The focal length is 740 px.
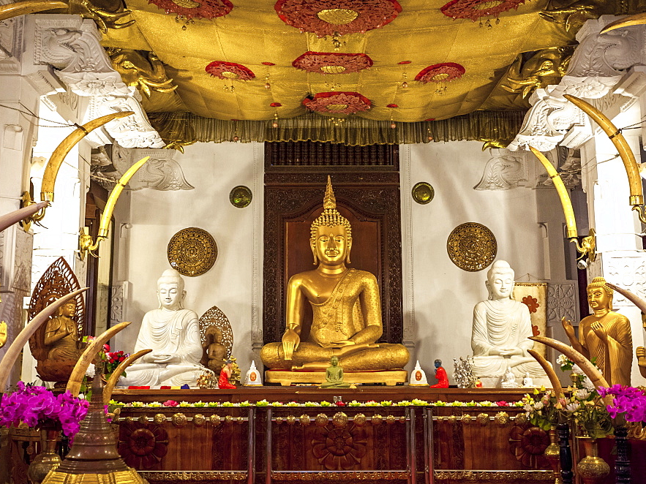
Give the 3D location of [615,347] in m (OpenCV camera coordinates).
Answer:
(2.01, 0.73, 5.09)

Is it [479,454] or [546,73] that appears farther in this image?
[546,73]

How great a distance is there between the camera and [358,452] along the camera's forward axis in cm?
511

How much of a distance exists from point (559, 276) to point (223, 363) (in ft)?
12.7

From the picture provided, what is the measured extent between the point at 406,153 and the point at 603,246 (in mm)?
3147

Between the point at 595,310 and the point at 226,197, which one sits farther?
the point at 226,197

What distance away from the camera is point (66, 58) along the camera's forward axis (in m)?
5.14

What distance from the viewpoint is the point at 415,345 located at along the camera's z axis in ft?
27.4

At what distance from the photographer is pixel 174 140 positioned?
784cm

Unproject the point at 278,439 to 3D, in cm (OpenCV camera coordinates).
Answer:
(-31, 137, 513)

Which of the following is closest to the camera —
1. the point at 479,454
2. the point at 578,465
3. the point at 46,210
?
the point at 578,465

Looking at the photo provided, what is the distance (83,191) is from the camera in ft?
22.1

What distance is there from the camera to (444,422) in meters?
5.11

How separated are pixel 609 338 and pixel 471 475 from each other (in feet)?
4.40

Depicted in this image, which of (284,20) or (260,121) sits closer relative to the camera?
(284,20)

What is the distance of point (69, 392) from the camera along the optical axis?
380 centimetres

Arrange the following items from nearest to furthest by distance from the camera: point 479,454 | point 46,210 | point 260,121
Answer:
point 479,454
point 46,210
point 260,121

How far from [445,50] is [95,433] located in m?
4.99

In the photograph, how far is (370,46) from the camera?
5.94 metres

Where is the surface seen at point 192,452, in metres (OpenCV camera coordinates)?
(-0.90, 1.45, 5.07)

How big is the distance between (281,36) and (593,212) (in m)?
2.96

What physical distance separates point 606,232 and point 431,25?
7.35 feet

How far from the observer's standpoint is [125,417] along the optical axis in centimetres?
509
